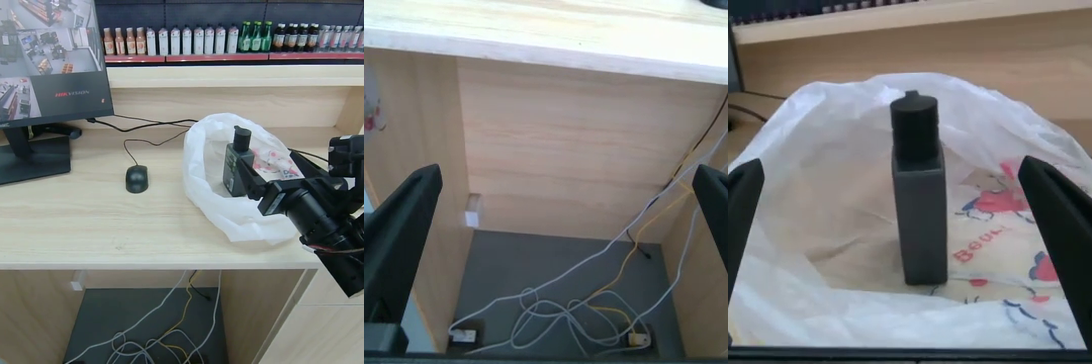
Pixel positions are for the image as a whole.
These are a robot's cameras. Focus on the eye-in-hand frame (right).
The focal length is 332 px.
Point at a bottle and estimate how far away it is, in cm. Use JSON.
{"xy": [916, 202], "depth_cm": 21.7}
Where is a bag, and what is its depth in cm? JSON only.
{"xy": [820, 182], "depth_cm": 29.7}
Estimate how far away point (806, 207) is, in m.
0.282
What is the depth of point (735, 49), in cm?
44.5
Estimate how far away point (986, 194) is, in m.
0.340
